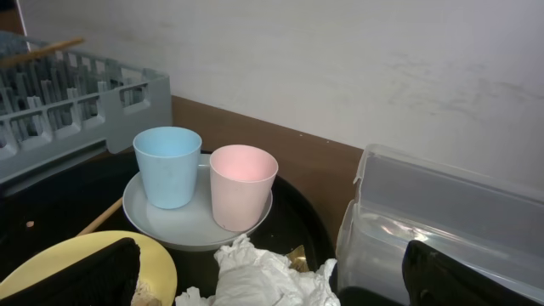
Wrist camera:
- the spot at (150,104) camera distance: 0.497 m
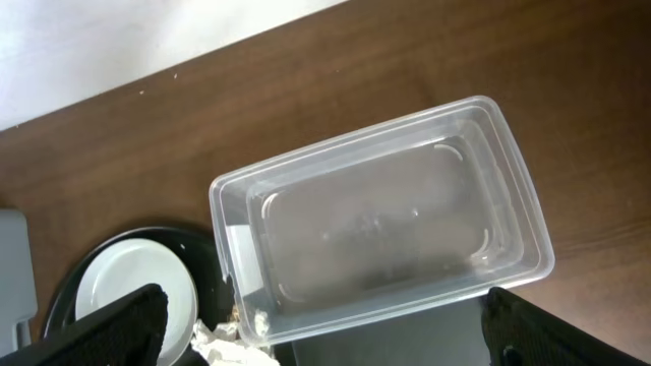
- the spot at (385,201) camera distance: 0.431 m
